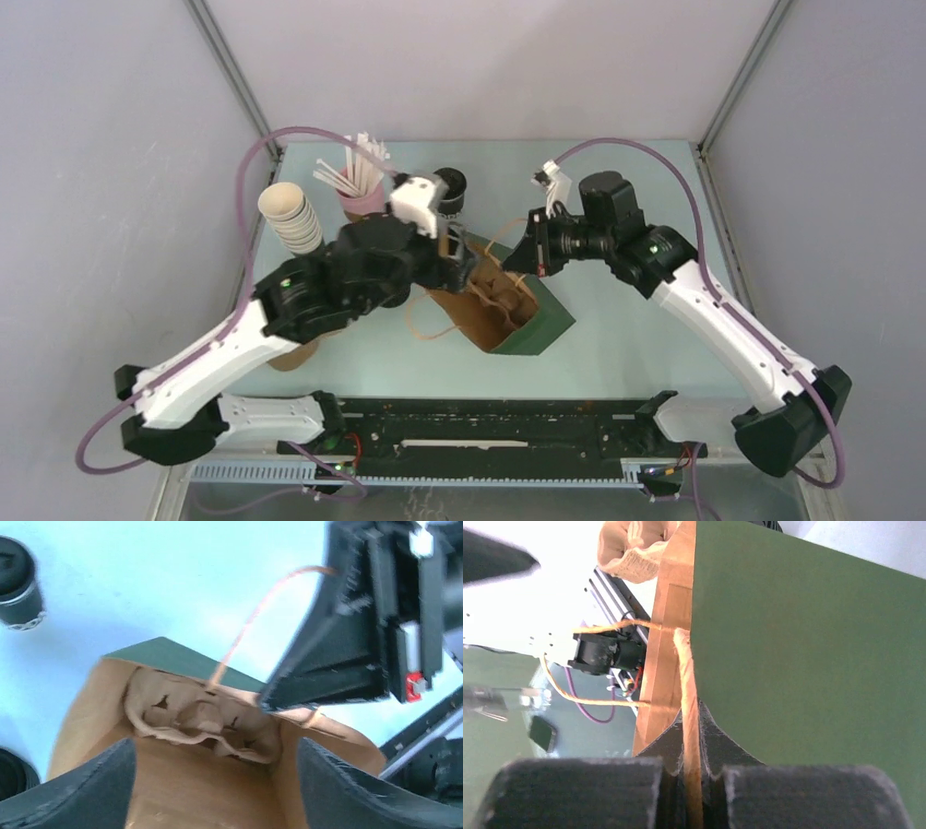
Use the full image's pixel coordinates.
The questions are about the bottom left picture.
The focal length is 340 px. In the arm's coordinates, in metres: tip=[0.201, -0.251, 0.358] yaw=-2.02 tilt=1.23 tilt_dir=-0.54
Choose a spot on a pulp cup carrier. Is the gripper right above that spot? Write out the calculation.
Pulp cup carrier: at (198, 717)
Spot straight below the gripper: (161, 801)
Gap right in the image ≈ 0.037 m
Gap up in the image ≈ 0.098 m
Image right, in the arm's axes = (cos(yaw), sin(yaw)) = (cos(-2.02), sin(-2.02)) = (-0.434, -0.901)
Image up, in the arm's axes = (-sin(yaw), cos(yaw)) = (0.901, -0.434)
Move = gap right × image right + gap up × image up = 0.037 × (-0.434, -0.901) + 0.098 × (0.901, -0.434) = (0.072, -0.076) m
New position = tip + move = (0.201, -0.251) + (0.072, -0.076) = (0.273, -0.327) m
Distance to move = √(0.072² + (-0.076)²) = 0.105 m
Lined up (within 0.02 m)? 0.105 ≥ 0.02, so no
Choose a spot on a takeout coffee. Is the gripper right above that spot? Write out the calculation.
Takeout coffee: at (0, 571)
Spot straight below the gripper: (161, 801)
Gap right in the image ≈ -0.208 m
Gap up in the image ≈ 0.250 m
Image right, in the arm's axes = (cos(yaw), sin(yaw)) = (cos(-2.02), sin(-2.02)) = (-0.434, -0.901)
Image up, in the arm's axes = (-sin(yaw), cos(yaw)) = (0.901, -0.434)
Move = gap right × image right + gap up × image up = -0.208 × (-0.434, -0.901) + 0.250 × (0.901, -0.434) = (0.316, 0.079) m
New position = tip + move = (0.201, -0.251) + (0.316, 0.079) = (0.517, -0.172) m
Distance to move = √(0.316² + 0.079²) = 0.326 m
Lined up (within 0.02 m)? 0.326 ≥ 0.02, so no
